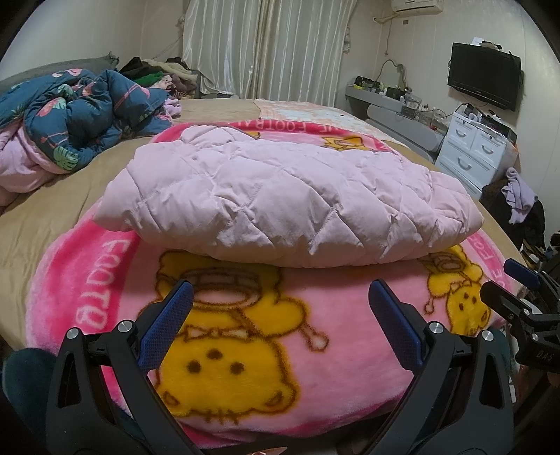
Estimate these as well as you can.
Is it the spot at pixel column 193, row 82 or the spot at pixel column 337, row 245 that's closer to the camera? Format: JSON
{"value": "spot at pixel column 337, row 245"}
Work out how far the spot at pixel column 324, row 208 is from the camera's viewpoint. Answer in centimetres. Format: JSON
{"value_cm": 22.6}
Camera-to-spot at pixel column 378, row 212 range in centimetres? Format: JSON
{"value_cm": 23.6}
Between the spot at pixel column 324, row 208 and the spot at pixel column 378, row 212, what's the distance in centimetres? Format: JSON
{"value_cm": 7.0}
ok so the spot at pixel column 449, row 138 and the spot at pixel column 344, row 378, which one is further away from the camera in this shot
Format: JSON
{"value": "spot at pixel column 449, row 138"}
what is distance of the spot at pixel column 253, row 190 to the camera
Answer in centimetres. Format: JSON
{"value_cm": 21.7}
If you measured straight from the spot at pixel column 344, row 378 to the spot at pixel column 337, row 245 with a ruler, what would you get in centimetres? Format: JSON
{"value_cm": 14.5}
